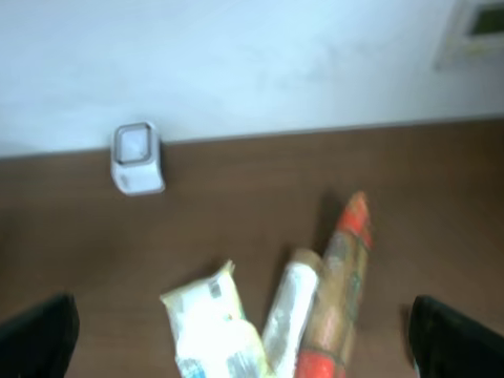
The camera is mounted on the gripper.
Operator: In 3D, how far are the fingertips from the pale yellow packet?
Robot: 0.401 m
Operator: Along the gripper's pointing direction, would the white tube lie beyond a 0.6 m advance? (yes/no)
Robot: no
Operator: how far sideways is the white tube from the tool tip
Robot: right 0.069 m
